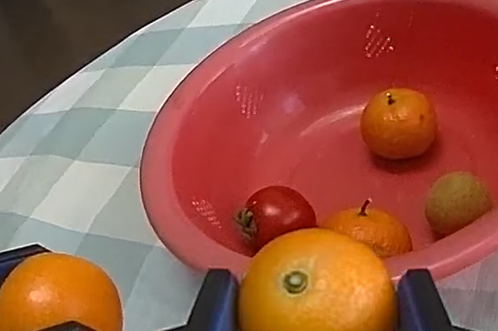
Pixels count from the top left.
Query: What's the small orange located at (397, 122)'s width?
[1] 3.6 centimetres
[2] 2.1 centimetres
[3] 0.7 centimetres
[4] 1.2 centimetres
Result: 1
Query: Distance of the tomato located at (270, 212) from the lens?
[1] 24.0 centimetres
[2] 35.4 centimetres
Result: 1
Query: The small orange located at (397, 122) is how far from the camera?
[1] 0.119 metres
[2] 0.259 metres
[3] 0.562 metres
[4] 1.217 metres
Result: 2
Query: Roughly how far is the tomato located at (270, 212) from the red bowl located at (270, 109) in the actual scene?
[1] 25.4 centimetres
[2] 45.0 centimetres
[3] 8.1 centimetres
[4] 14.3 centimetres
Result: 3
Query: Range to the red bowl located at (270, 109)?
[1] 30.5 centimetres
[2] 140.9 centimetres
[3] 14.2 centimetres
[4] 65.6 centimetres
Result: 1
